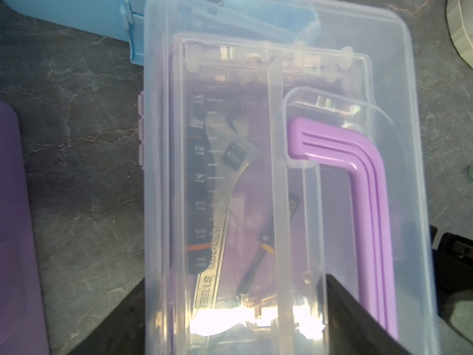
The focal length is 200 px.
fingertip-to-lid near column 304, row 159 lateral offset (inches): 1 right
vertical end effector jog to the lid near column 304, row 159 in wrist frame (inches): 2 up
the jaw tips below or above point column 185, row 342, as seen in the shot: above
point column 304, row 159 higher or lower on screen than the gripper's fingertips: higher
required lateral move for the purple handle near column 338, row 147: right
